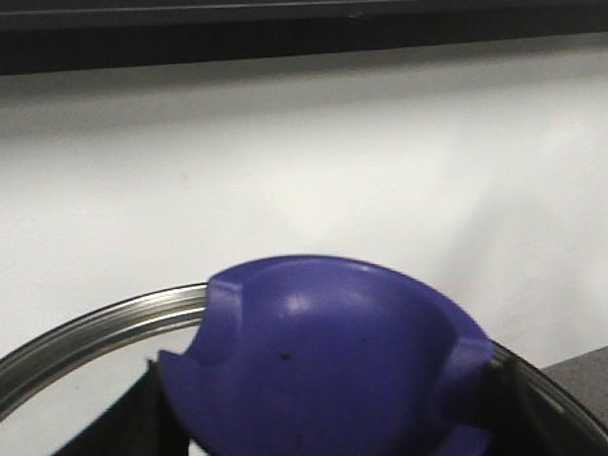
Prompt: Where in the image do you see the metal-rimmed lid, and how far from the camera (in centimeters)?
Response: (61, 347), 15.5 cm

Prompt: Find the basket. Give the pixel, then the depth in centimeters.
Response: I don't see any basket in this image.

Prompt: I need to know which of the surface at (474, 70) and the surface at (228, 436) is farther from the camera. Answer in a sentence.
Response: Given the surface at (474, 70) and the surface at (228, 436), the farther one from the lens is the surface at (474, 70).

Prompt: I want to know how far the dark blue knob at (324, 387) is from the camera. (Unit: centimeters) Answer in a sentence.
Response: As far as I can tell, the dark blue knob at (324, 387) is 11.6 cm from the camera.

